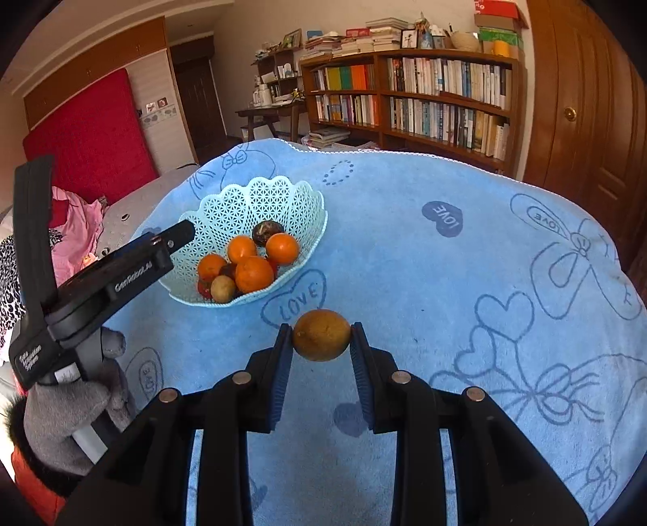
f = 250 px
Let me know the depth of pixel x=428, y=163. Close to 15.6 inches.
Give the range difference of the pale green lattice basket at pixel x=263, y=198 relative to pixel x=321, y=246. It's 1.8 inches farther away.
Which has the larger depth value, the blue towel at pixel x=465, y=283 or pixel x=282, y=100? The farther one is pixel x=282, y=100.
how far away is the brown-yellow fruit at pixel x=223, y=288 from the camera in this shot Estimated at 9.0 inches.
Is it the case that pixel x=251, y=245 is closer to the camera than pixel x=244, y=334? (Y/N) N
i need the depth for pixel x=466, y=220 Roughly 12.1 inches from the viewpoint.
